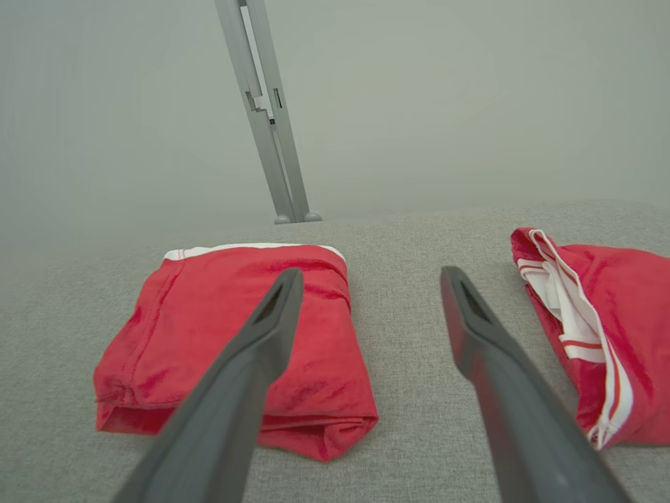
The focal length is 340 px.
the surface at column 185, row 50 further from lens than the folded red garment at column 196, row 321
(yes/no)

yes

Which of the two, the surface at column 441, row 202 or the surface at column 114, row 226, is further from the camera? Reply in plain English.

Of the surface at column 441, row 202 and the surface at column 114, row 226, the one with the larger depth is the surface at column 114, row 226.

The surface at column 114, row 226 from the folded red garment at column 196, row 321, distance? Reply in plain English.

The surface at column 114, row 226 and the folded red garment at column 196, row 321 sit about 79.8 centimetres from each other.

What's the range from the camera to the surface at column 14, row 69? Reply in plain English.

The range from the camera to the surface at column 14, row 69 is 69.4 centimetres.

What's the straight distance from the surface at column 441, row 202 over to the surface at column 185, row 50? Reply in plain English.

The distance of the surface at column 441, row 202 from the surface at column 185, row 50 is about 57.7 centimetres.

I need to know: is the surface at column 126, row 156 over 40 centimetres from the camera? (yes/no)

yes

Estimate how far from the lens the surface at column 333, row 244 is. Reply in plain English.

The depth of the surface at column 333, row 244 is 39.8 centimetres.

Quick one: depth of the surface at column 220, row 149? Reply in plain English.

In this image, the depth of the surface at column 220, row 149 is roughly 73.3 centimetres.

